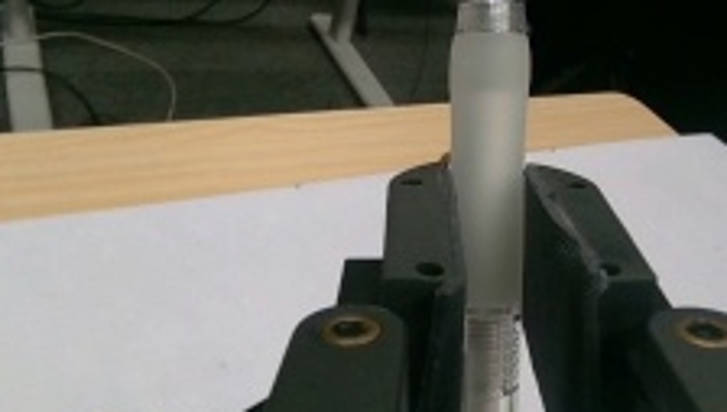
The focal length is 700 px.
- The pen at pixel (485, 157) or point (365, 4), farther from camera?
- Point (365, 4) is further.
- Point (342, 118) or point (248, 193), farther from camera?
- Point (342, 118) is further.
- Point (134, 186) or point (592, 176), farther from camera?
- Point (592, 176) is further.
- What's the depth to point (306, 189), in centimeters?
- Depth: 41.7 cm.
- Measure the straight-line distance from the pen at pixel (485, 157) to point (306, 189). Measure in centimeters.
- Somewhere around 32.2 cm.
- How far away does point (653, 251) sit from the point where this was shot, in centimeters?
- Approximately 44.4 cm.
